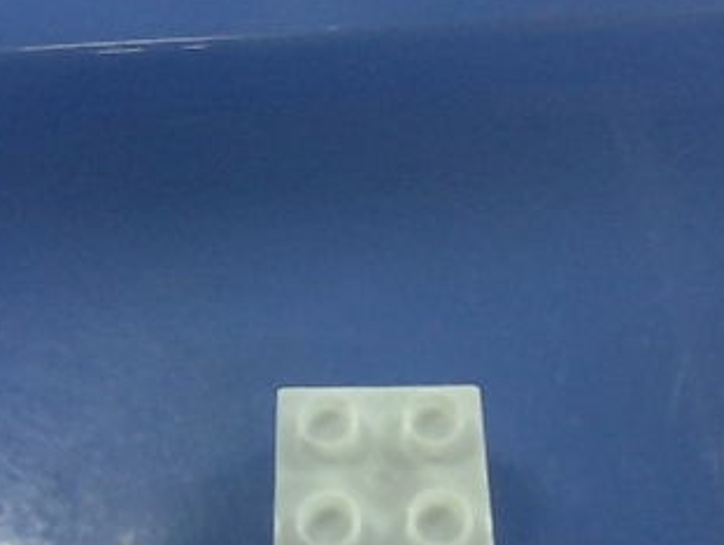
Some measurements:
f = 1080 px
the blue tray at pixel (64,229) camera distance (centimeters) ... 21.2
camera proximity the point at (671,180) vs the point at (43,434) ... point at (43,434)
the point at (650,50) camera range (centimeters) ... 23.9
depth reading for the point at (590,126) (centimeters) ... 22.6
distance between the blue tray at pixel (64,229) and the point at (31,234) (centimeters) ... 0.6
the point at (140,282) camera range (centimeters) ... 20.4
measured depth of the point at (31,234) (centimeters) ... 21.1
